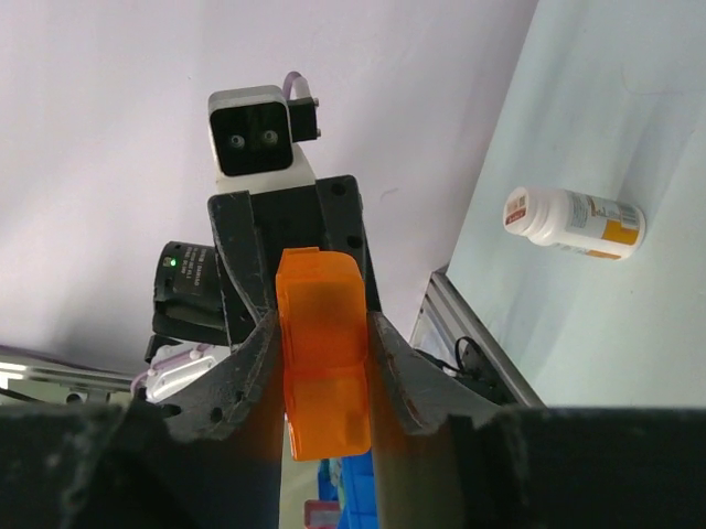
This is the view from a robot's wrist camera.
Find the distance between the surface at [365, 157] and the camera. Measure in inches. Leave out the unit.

29.4

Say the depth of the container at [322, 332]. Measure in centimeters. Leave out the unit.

12.5

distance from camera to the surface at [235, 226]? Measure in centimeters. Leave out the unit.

22.9

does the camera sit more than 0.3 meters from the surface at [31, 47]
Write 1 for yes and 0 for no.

1

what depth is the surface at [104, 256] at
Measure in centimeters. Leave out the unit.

75.4

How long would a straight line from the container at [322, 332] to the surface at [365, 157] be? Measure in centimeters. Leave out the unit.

64.9

